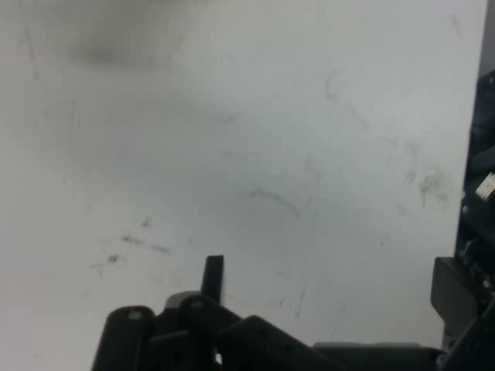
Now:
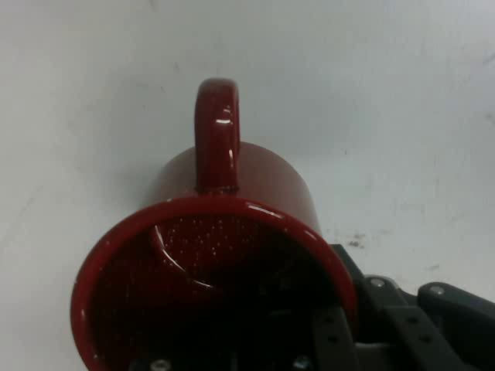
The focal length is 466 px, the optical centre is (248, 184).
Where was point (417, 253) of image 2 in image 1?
[176, 227]
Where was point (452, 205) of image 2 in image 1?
[197, 199]
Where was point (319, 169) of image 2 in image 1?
[122, 175]
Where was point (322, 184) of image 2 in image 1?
[124, 184]
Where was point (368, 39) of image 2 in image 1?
[154, 106]
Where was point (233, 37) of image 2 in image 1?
[79, 98]
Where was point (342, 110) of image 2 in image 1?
[138, 143]
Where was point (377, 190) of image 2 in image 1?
[155, 189]
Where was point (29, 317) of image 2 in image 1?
out of view
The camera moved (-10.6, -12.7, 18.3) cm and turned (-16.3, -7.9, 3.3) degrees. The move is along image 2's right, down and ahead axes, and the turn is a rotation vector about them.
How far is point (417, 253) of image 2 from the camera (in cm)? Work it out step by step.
Match in image 1: (176, 227)
Lens distortion: small
Corrected for the turn = (176, 227) rotated by (16.3, 7.9, -3.3) degrees = (239, 96)
Parallax in x = 239 - 417 = -178 px
Pixels from centre = 239 - 248 = -9 px
Depth = (focal length * move right - pixels from centre * move ahead) / parallax = (466 * (-10.6) - (-9) * 18.3) / (-178) = (-4939.6 - (-164.7)) / (-178) = -4774.9 / (-178) = 26.8 cm
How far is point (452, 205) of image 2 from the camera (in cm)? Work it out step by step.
Match in image 1: (197, 199)
Lens distortion: small
Corrected for the turn = (197, 199) rotated by (16.3, 7.9, -3.3) degrees = (258, 65)
Parallax in x = 258 - 452 = -194 px
Pixels from centre = 258 - 248 = 10 px
Depth = (focal length * move right - pixels from centre * move ahead) / parallax = (466 * (-10.6) - 10 * 18.3) / (-194) = (-4939.6 - 183) / (-194) = -5122.6 / (-194) = 26.4 cm
